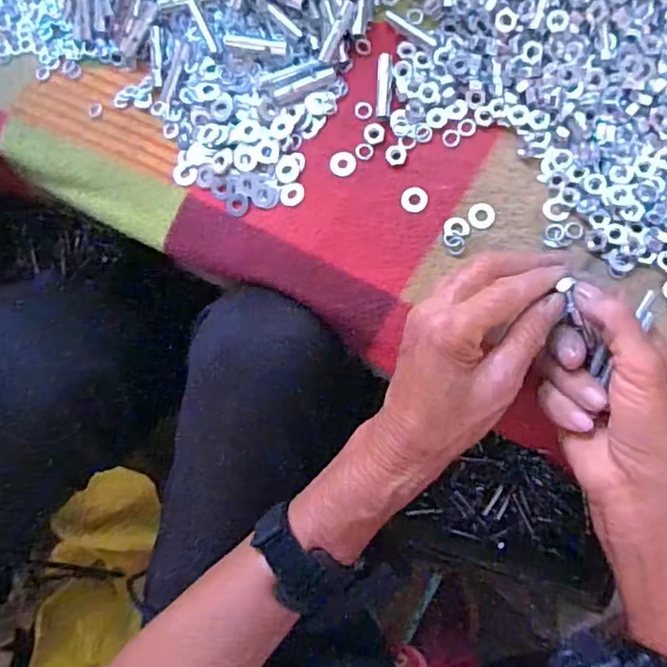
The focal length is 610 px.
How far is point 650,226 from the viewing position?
357 millimetres

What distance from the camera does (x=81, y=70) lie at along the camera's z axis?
484mm

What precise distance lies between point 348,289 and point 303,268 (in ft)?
0.12

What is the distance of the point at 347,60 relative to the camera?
1.385 ft

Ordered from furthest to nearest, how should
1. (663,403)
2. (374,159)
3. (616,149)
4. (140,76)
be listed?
(140,76)
(374,159)
(616,149)
(663,403)

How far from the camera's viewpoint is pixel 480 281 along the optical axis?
0.31 m

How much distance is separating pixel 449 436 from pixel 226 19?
33.5 centimetres

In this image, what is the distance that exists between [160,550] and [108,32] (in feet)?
1.27

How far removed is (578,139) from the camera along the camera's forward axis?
0.37 meters

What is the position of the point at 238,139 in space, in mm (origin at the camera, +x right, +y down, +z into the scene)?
(-67, -138, 431)

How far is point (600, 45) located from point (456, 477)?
1.612 feet

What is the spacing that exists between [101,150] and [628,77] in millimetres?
373

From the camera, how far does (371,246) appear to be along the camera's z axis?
0.40m

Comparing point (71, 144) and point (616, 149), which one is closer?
point (616, 149)

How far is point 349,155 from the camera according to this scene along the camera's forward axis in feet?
1.36

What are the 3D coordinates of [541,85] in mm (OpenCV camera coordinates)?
(134, -159, 375)

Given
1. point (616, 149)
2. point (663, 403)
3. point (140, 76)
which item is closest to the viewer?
point (663, 403)

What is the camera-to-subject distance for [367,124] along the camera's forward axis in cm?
41.2

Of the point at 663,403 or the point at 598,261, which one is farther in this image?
the point at 598,261

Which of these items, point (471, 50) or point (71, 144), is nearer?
point (471, 50)

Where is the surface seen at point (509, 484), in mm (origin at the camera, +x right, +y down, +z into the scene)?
(206, 175, 701)

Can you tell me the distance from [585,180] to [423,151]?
0.352 feet

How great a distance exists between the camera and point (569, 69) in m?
0.37
